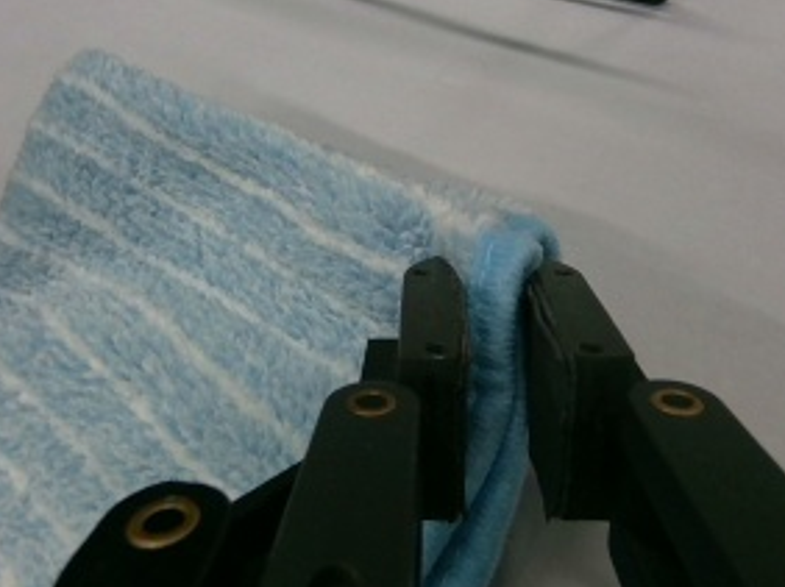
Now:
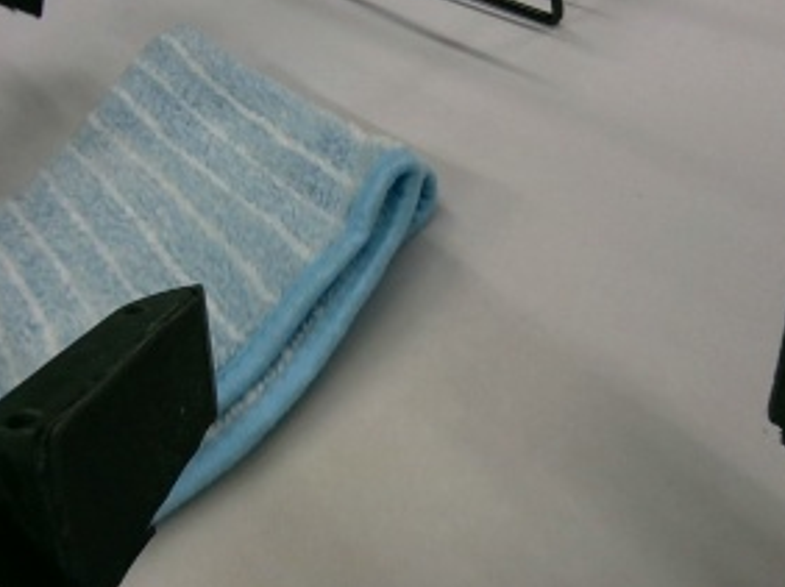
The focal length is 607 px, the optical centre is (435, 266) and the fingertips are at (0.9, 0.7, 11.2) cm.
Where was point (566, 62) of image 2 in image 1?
[692, 55]
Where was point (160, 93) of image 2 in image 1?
[94, 173]
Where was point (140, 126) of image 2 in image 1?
[86, 234]
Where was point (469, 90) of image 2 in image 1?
[562, 109]
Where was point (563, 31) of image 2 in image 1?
[675, 12]
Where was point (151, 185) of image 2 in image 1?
[128, 317]
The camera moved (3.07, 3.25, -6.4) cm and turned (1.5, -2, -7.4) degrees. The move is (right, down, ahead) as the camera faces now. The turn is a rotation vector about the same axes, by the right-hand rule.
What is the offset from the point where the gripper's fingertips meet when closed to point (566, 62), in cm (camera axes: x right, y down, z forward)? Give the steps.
Match in image 1: (692, 55)
Lens distortion: small
Without the rotation = (692, 55) rotated by (-1.5, 2, 7.4) degrees = (740, 106)
Parallax in x = 740 − 566 = 174 px
Pixels from centre = 740 − 435 = 305 px
Depth = (focal length × move right − pixels from centre × move ahead) ÷ parallax = (607 × 3.07 − 305 × (-6.4)) ÷ 174 = (1863.49 − (-1952)) ÷ 174 = 3815.49 ÷ 174 = 21.9 cm
Right of the camera = (x − centre x) × depth ÷ focal length = (566 − 435) × 21.9 ÷ 607 = 4.7 cm
Down from the camera = (y − centre y) × depth ÷ focal length = (62 − 266) × 21.9 ÷ 607 = -7.4 cm
From the fingertips = (right, down, depth) − fingertips = (4.7, -7.4, 21.9) − (0.9, 0.7, 11.2) = (3.8, -8.1, 10.7) cm
Between the fingers? no
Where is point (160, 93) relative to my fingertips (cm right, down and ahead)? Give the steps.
Match in image 1: (94, 173)
Lens distortion: small
Without the rotation = (94, 173) rotated by (-1.5, 2, 7.4) degrees = (136, 150)
Parallax in y = 150 − 93 = 57 px
Pixels from centre = 150 − 266 = -116 px
Depth = (focal length × move down − pixels from centre × move ahead) ÷ parallax = (607 × 3.25 − (-116) × (-6.4)) ÷ 57 = (1972.75 − 742.4) ÷ 57 = 1230.35 ÷ 57 = 21.6 cm
Right of the camera = (x − centre x) × depth ÷ focal length = (160 − 435) × 21.6 ÷ 607 = -9.8 cm
Down from the camera = (y − centre y) × depth ÷ focal length = (93 − 266) × 21.6 ÷ 607 = -6.2 cm
From the fingertips = (right, down, depth) − fingertips = (-9.8, -6.2, 21.6) − (0.9, 0.7, 11.2) = (-10.7, -6.9, 10.4) cm
Between the fingers? no
